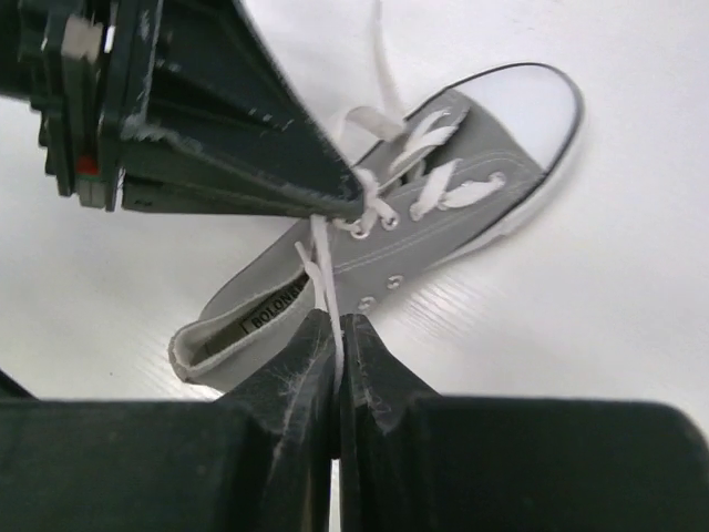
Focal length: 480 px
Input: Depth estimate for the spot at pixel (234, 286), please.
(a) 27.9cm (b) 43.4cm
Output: (a)
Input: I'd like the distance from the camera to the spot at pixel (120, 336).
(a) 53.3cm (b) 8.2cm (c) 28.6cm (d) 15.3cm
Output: (c)
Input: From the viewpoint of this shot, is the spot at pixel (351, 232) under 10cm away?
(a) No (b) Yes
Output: (a)
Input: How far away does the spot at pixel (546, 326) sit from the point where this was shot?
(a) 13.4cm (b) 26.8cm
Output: (b)
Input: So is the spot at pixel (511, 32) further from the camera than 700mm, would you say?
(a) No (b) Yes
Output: (a)
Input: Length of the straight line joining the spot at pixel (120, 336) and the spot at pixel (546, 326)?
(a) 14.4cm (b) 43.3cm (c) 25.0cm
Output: (c)
